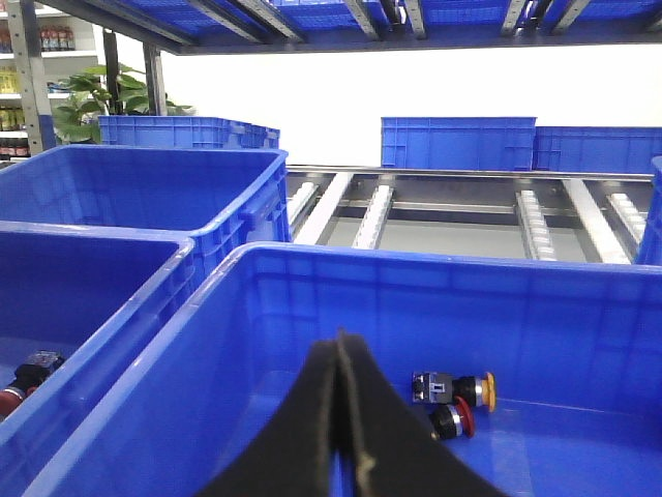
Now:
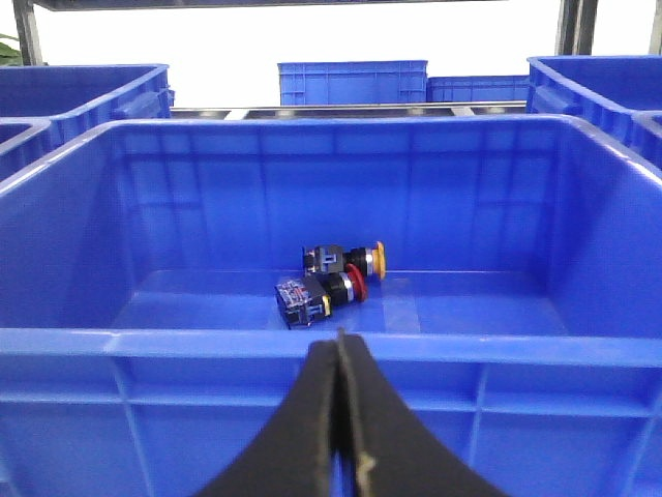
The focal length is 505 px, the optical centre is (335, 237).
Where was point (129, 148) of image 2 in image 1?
[259, 268]
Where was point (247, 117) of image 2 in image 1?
[352, 184]
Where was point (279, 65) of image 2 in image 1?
[383, 119]
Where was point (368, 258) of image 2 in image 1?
[478, 389]
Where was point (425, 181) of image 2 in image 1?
[542, 321]
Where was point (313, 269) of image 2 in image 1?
[422, 396]
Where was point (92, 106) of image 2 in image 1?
[225, 217]
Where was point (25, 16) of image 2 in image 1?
[153, 61]
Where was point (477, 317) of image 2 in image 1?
[592, 472]
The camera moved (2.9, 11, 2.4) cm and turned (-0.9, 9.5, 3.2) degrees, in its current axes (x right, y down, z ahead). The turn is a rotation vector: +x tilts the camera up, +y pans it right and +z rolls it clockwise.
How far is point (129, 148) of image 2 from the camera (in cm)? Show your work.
Match in image 1: (259, 268)
Lens distortion: small
With the camera's turn undone = (259, 268) rotated by (0.9, -9.5, -3.2) degrees = (172, 268)
Shift in y = 268 - 148 = 120 px
Pixels from centre = 268 - 237 = 31 px
Depth = (focal length * move down - pixels from centre * move ahead) / shift = (505 * 11 - 31 * 2.4) / 120 = (5555 - 74.4) / 120 = 5480.6 / 120 = 45.7 cm
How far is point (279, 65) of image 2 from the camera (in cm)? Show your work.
Match in image 1: (383, 119)
Lens distortion: small
With the camera's turn undone = (383, 119) rotated by (0.9, -9.5, -3.2) degrees = (292, 111)
Shift in y = 111 - 65 = 46 px
Pixels from centre = 111 - 237 = -126 px
Depth = (focal length * move down - pixels from centre * move ahead) / shift = (505 * 11 - (-126) * 2.4) / 46 = (5555 - (-302.4)) / 46 = 5857.4 / 46 = 127.3 cm
